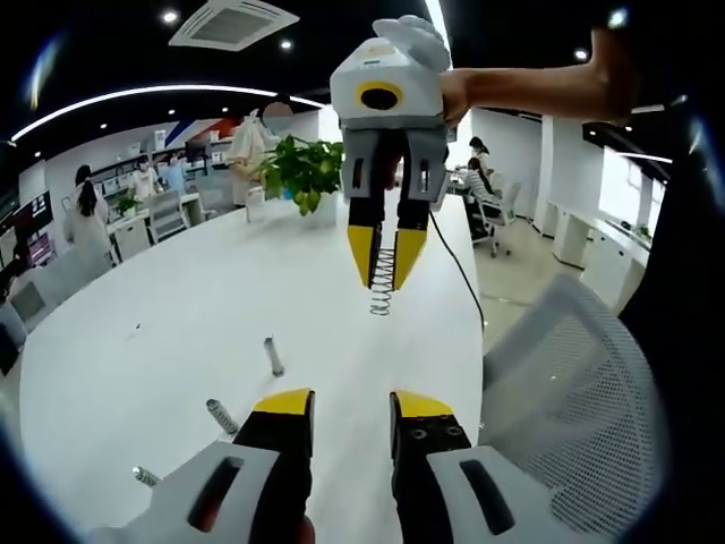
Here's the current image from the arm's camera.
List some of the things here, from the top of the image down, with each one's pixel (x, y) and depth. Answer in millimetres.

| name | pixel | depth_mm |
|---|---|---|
| black monitor | [195, 150] | 2863 |
| green potted plant | [310, 171] | 677 |
| white office chair | [511, 190] | 2211 |
| gray mesh chair | [215, 190] | 2156 |
| white office chair | [212, 200] | 2054 |
| white office chair | [168, 218] | 2138 |

